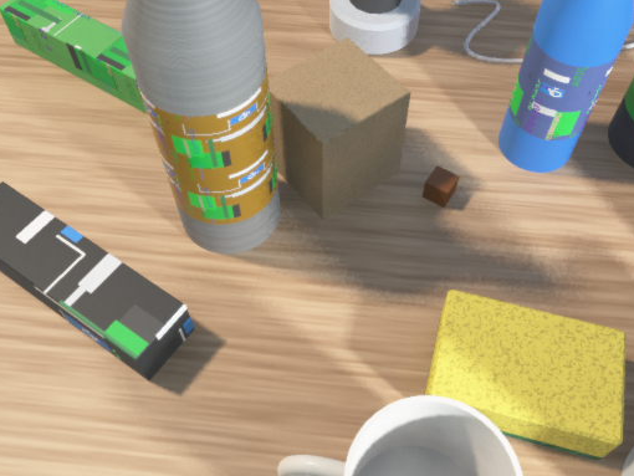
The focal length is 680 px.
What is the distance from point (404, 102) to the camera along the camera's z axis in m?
0.471

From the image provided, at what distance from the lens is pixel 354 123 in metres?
0.451

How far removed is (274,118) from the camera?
489 millimetres

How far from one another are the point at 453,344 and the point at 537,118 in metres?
0.188

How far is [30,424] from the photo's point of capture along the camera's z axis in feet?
1.442

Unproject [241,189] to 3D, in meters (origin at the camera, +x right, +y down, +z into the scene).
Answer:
(-0.049, -0.032, 0.444)

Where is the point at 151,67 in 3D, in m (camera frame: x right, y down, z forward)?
(-0.087, -0.089, 0.353)

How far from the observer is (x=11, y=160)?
55.4 cm

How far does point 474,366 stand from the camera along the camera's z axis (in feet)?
1.366

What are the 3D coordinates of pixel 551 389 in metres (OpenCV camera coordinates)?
(0.141, 0.091, 0.408)

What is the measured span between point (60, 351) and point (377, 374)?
0.215m

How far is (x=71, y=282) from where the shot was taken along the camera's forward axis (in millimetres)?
450

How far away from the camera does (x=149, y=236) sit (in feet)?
1.686

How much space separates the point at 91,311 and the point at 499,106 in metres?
0.371

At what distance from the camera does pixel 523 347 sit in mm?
422

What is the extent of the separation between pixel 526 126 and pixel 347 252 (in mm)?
166
